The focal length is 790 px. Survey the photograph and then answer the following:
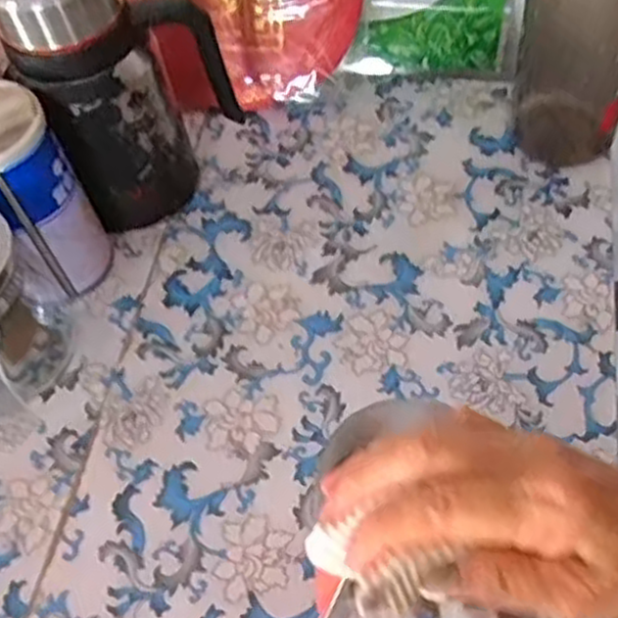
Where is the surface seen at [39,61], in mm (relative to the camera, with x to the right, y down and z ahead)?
(-145, -134, 450)

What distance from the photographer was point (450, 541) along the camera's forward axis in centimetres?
26.0

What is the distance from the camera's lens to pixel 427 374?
1.505 ft

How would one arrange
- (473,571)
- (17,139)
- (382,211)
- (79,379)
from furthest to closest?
(382,211), (79,379), (17,139), (473,571)

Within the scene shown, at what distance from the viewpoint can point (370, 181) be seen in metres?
0.548

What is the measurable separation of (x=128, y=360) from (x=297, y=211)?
5.91 inches

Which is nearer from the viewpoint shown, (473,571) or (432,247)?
(473,571)

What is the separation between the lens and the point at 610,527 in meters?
0.258

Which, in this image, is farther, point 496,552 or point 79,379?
point 79,379

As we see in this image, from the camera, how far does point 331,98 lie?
0.589 metres

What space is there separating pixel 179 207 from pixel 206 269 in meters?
0.057

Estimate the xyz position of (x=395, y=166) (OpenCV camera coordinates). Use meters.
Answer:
(0.061, -0.099, 0.553)

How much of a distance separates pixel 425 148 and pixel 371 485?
13.26 inches

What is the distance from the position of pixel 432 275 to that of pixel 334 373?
9.3 centimetres

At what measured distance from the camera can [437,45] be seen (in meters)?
0.598

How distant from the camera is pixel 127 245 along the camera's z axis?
0.541m

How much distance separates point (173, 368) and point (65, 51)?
18.6 cm

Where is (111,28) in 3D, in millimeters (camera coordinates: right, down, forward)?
(-109, -156, 462)

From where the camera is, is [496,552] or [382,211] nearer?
[496,552]

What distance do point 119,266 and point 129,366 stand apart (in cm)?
7.9

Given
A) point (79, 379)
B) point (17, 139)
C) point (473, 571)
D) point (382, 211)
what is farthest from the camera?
point (382, 211)

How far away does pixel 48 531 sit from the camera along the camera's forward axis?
0.433m

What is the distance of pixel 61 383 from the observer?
0.483 metres
